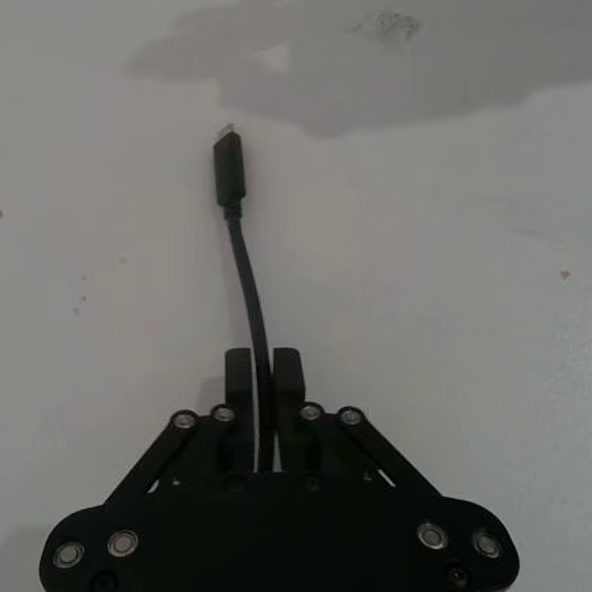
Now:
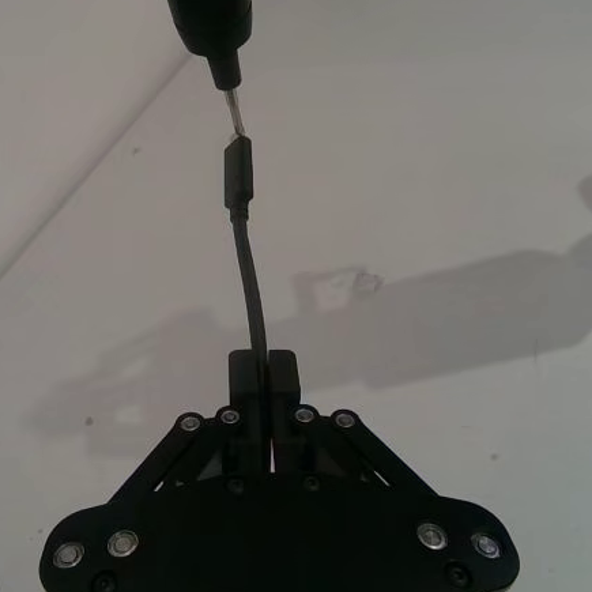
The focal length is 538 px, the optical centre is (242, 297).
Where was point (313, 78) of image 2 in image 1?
out of view
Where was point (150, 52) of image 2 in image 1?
out of view
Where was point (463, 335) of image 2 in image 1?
[533, 106]
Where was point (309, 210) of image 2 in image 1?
out of view
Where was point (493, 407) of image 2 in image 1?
[568, 207]
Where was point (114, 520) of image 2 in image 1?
on the gripper
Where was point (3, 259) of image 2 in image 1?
out of view
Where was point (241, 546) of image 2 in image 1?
on the gripper
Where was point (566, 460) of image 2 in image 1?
out of view
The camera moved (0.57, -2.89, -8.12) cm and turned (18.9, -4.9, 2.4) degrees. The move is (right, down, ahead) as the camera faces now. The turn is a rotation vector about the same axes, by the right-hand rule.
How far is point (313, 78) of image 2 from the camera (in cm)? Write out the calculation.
Match in image 1: out of view, so can't triangulate
Depth by eye: about 48.8 cm
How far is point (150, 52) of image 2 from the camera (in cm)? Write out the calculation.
Match in image 1: out of view, so can't triangulate
Depth by eye: about 58.5 cm
